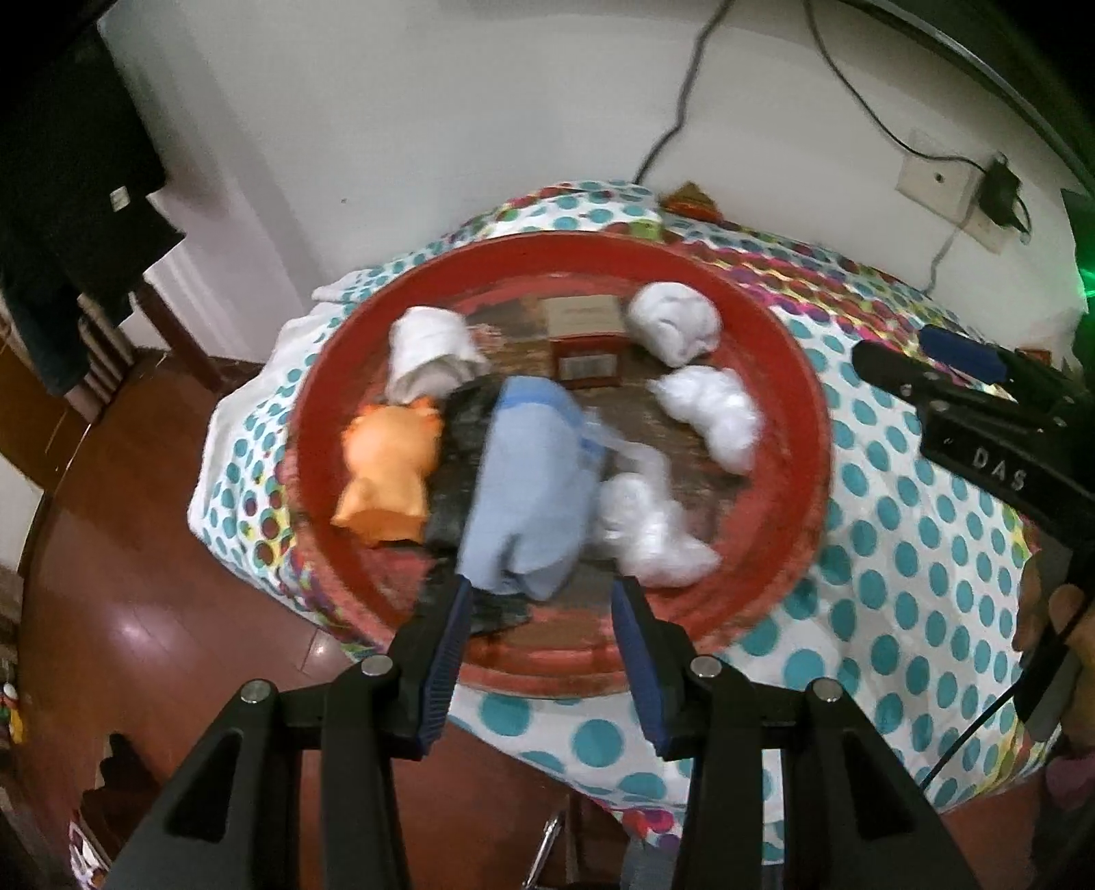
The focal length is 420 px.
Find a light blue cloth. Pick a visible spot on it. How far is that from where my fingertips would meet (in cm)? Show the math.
Where the fingertips would meet: pixel (539, 583), depth ~ 13.1 cm
Light blue cloth: pixel (526, 530), depth ~ 15.9 cm
Forward = object depth - fingertip depth = 15.9 - 13.1 = 2.8 cm
Right of the fingertips ~ -0.5 cm
Down from the fingertips ~ -1.3 cm
Total distance = sqrt(forward**2 + right**2 + down**2) = sqrt(2.8**2 + (-0.5)**2 + (-1.3)**2) = 3.1 cm
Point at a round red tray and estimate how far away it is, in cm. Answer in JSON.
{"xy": [766, 520], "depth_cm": 21.0}
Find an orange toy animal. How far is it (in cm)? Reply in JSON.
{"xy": [389, 446], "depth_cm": 20.3}
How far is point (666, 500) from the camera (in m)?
0.180
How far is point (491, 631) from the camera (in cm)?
19.0
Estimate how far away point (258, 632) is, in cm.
76.4
